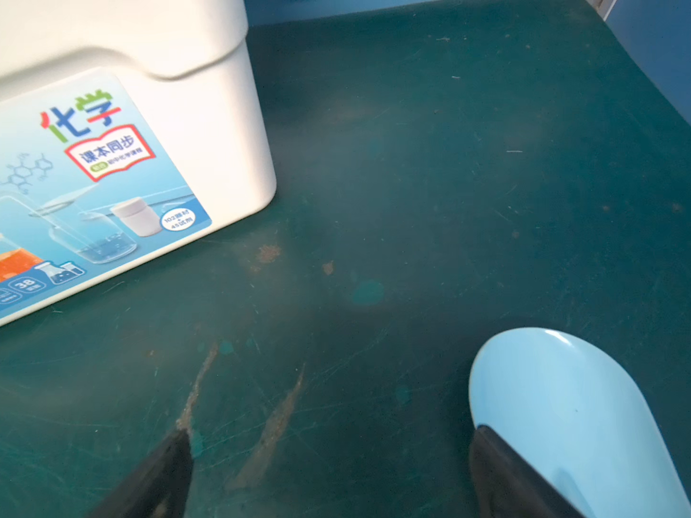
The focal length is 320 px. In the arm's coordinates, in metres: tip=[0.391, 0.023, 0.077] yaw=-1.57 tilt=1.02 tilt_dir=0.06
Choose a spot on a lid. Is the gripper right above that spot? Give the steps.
Lid: pixel (126, 209)
Where the gripper would land: (334, 452)
Error right in the picture ≈ -0.102 m
Error up in the picture ≈ 0.101 m
Picture right, in the arm's axes = (cos(yaw), sin(yaw)) = (cos(-1.57), sin(-1.57)) = (0.001, -1.000)
Picture up, in the arm's axes = (-sin(yaw), cos(yaw)) = (1.000, 0.001)
Move = error right × picture right + error up × picture up = -0.102 × (0.001, -1.000) + 0.101 × (1.000, 0.001) = (0.101, 0.102) m
New position = tip + move = (0.391, 0.023) + (0.101, 0.102) = (0.492, 0.125) m
Distance to move = √(0.101² + 0.102²) = 0.144 m
Lined up (within 0.02 m)? 0.144 ≥ 0.02, so no
